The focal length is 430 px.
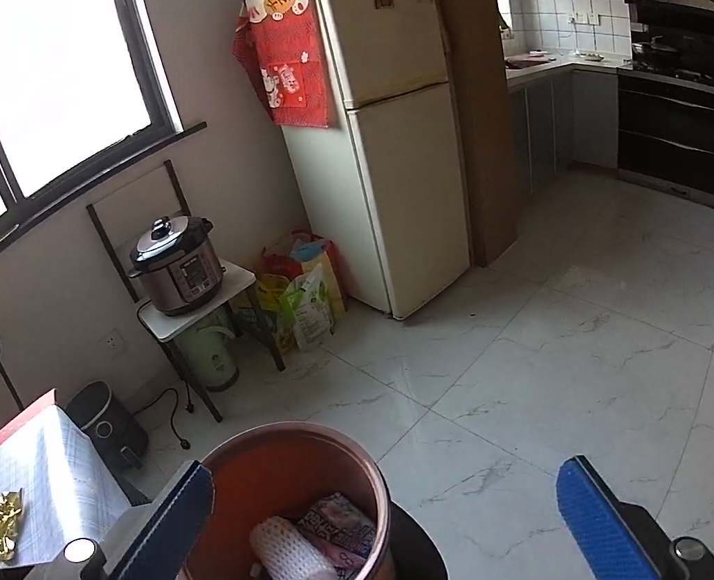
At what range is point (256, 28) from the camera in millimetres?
1322

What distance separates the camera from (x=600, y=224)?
201.5cm

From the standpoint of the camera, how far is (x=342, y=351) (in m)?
1.64

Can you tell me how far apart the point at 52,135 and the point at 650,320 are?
2.40 metres

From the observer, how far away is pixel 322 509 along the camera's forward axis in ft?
1.72

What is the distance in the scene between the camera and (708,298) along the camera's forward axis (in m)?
1.39

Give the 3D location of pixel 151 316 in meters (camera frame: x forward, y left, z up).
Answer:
(1.356, 0.712, -0.076)

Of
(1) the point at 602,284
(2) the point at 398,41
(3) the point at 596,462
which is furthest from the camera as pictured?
(1) the point at 602,284

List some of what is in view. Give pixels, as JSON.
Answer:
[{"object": "white foam net sleeve", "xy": [292, 561]}]

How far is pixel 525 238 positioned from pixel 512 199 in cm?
25.7

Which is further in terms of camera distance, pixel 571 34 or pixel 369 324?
pixel 571 34

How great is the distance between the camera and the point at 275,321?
1.64m

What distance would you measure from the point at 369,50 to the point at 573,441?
1.33 meters

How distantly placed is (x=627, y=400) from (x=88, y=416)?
6.150 feet

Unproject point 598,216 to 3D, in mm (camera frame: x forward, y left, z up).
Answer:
(2096, -1337, 448)

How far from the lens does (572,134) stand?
2546mm

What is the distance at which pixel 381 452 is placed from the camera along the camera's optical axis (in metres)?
1.22

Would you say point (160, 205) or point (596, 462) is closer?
point (596, 462)
